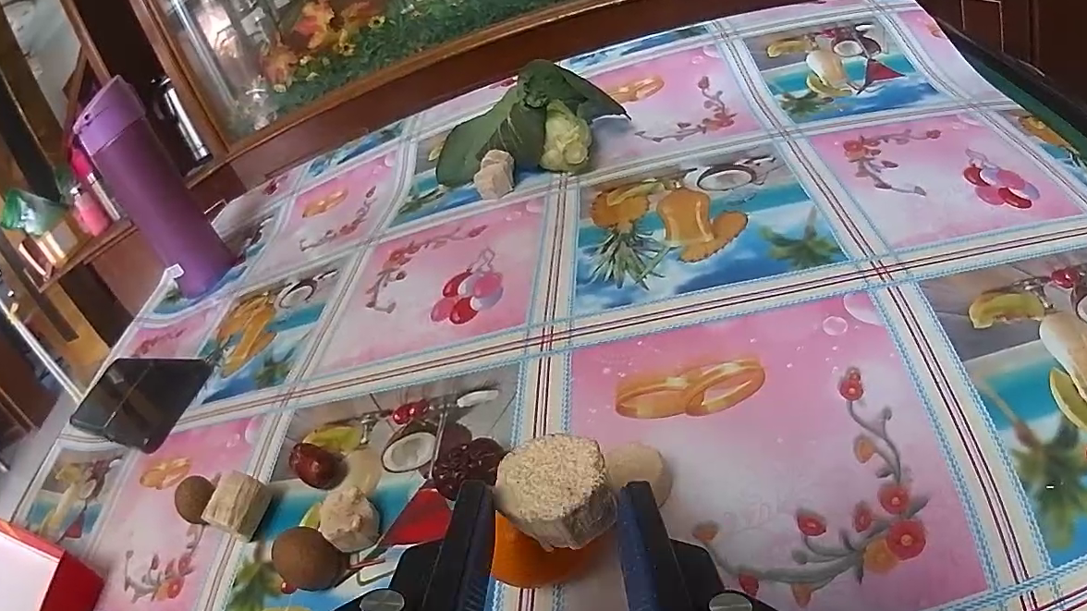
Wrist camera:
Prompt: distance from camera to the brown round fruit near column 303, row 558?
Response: 7.0 inches

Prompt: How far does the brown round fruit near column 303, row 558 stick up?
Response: 0.8 inches

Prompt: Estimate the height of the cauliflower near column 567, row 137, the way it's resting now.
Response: 1.5 inches

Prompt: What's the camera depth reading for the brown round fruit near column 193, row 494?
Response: 8.9 inches

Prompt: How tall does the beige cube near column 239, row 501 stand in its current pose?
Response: 0.9 inches

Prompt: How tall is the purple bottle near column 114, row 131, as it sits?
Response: 7.8 inches

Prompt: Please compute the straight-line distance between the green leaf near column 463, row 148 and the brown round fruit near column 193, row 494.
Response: 11.5 inches

